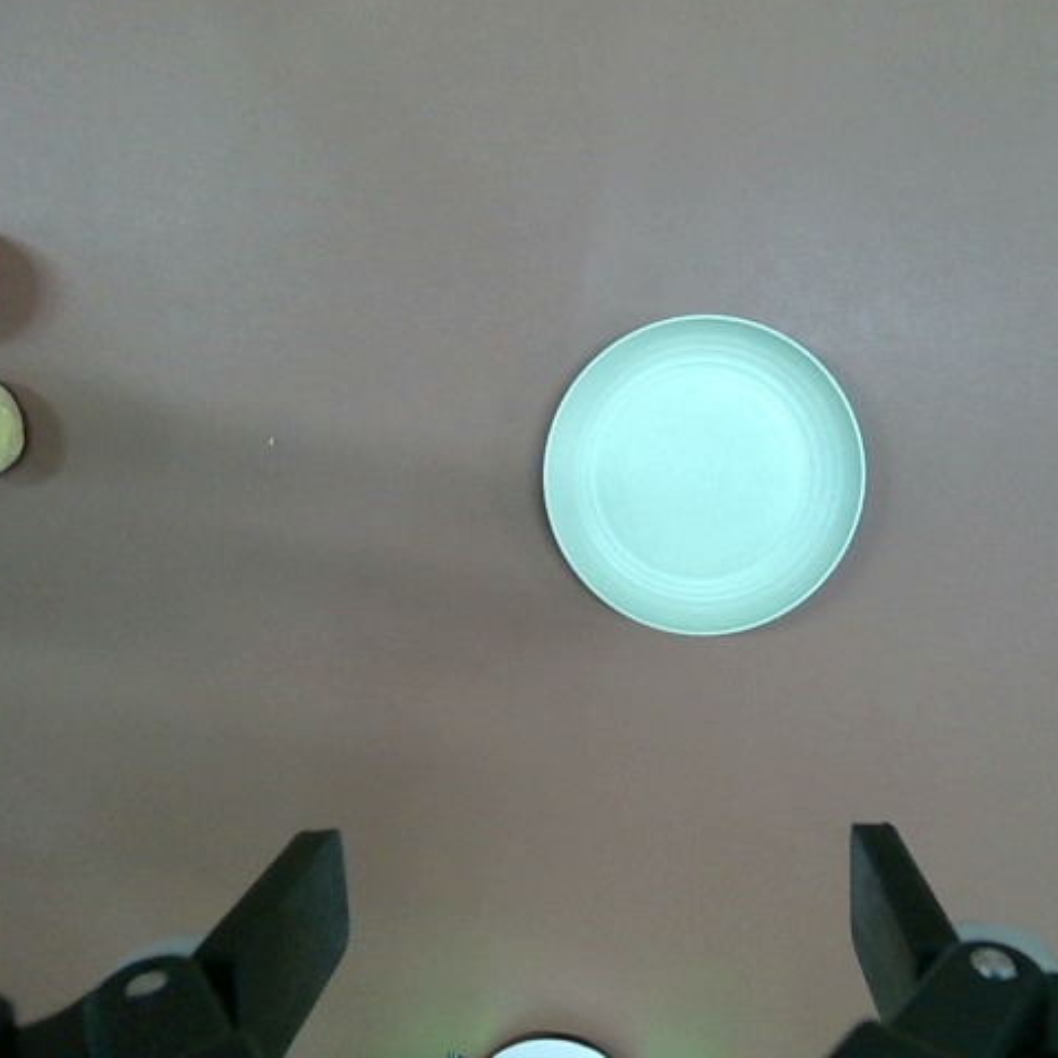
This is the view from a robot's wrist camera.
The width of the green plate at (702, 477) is 8.9 inches.
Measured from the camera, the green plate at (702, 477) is 24.2 inches away.
